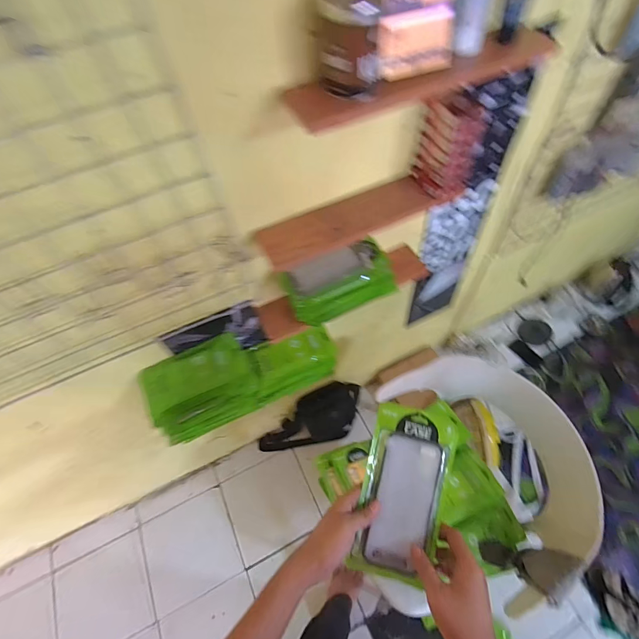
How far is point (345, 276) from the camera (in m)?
0.715
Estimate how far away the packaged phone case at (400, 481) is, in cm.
47.8
